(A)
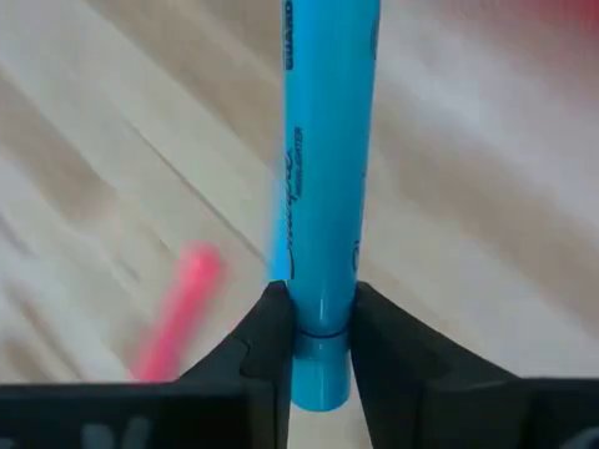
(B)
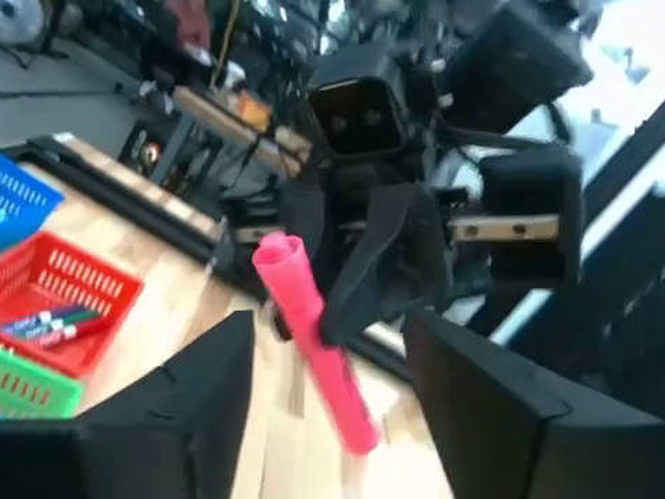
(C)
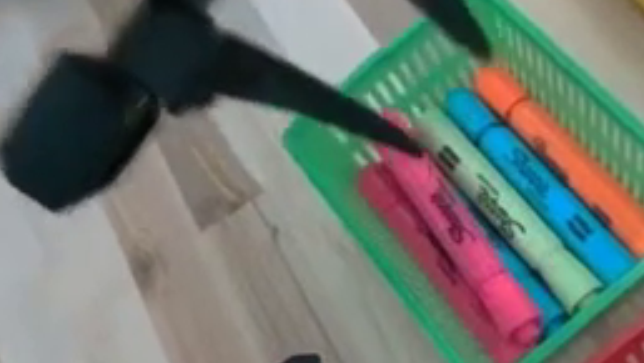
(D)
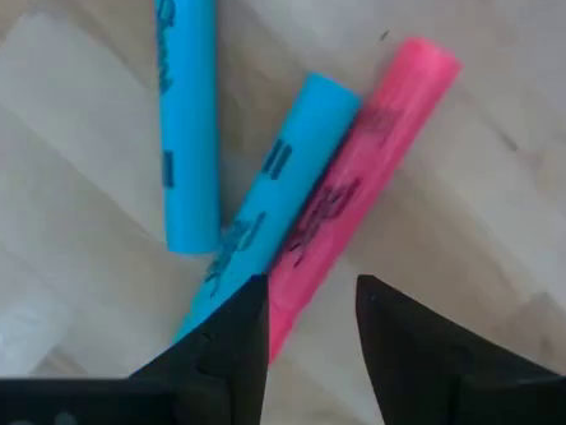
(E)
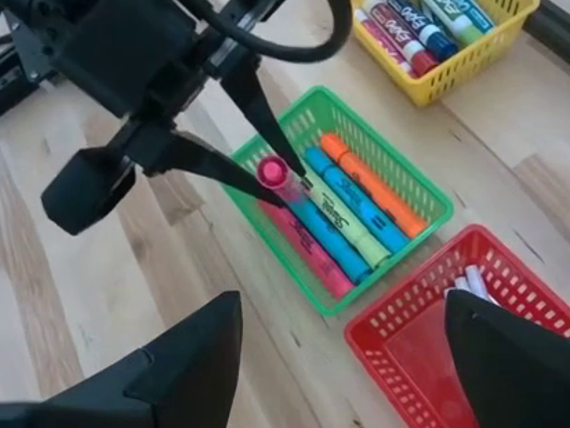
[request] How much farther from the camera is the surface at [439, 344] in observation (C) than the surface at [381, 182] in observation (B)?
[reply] 64 mm
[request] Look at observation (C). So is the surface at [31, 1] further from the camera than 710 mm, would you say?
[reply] No
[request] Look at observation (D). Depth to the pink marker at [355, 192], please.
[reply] Roughly 126 mm
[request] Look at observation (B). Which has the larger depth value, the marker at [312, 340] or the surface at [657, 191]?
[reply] The surface at [657, 191]
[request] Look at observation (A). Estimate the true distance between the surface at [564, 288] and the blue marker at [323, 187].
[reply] Roughly 178 mm
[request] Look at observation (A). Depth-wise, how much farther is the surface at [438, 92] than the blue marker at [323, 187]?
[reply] Roughly 135 mm
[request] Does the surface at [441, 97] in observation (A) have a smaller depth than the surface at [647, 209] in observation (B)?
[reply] Yes
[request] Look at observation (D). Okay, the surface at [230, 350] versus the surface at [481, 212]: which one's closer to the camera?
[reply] The surface at [230, 350]
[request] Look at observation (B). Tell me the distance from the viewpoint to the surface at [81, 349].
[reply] Roughly 397 mm
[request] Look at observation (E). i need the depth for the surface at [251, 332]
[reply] Roughly 360 mm
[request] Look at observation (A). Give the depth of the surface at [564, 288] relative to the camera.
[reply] Roughly 200 mm
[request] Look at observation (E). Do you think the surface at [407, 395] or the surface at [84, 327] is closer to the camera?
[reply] The surface at [407, 395]
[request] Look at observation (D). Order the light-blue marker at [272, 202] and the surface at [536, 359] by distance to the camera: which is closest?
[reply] The light-blue marker at [272, 202]
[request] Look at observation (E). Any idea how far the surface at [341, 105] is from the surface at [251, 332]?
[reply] Roughly 192 mm
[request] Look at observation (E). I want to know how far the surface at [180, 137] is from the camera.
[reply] Roughly 233 mm
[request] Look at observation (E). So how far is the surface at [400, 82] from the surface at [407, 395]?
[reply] Roughly 244 mm
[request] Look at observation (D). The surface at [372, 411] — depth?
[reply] Roughly 167 mm
